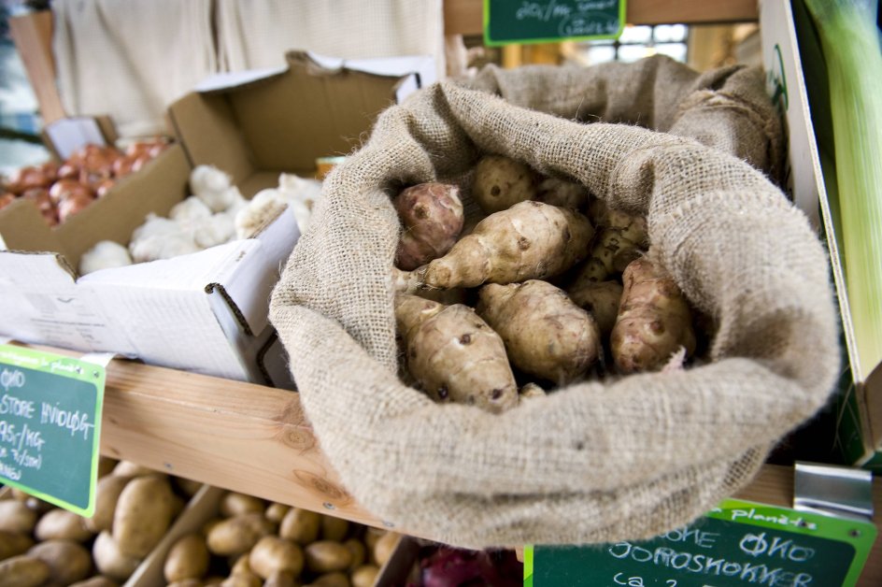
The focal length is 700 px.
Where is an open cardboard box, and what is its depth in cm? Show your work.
Position in the image: (290, 113)
Edge pixels: (181, 143), (433, 74)
Size in pixels = sqrt((433 - 181)**2 + (143 - 74)**2) = 261 px
Real size ~ 31.8 cm
Depth = focal length * real size / size in pixels = 700 * 31.8 / 261 = 85.3 cm
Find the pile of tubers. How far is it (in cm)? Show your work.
Position in the image: (528, 289)
Edge pixels: (396, 266), (699, 317)
Size in pixels = sqrt((699 - 396)**2 + (317 - 266)**2) = 307 px
Real size ~ 19.8 cm
Depth = focal length * real size / size in pixels = 700 * 19.8 / 307 = 45.1 cm
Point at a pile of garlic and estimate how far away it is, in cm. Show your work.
Position in the image: (206, 220)
Edge pixels: (79, 263), (320, 182)
Size in pixels = sqrt((320 - 79)**2 + (263 - 182)**2) = 254 px
Real size ~ 27.2 cm
Depth = focal length * real size / size in pixels = 700 * 27.2 / 254 = 75.0 cm
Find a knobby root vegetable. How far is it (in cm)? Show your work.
Position in the image: (513, 248)
Edge pixels: (423, 274), (590, 225)
Size in pixels = sqrt((590 - 423)**2 + (274 - 225)**2) = 174 px
Real size ~ 11.3 cm
Depth = focal length * real size / size in pixels = 700 * 11.3 / 174 = 45.5 cm
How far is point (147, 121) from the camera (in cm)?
101.1
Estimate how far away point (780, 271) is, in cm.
34.5
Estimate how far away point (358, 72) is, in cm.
77.1
